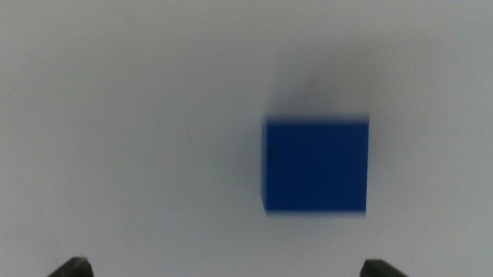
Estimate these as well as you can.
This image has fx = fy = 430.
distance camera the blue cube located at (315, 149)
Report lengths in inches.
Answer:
It's roughly 8.4 in from the lens.
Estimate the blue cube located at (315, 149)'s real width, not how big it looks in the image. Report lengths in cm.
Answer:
About 4.9 cm, judging by the image.
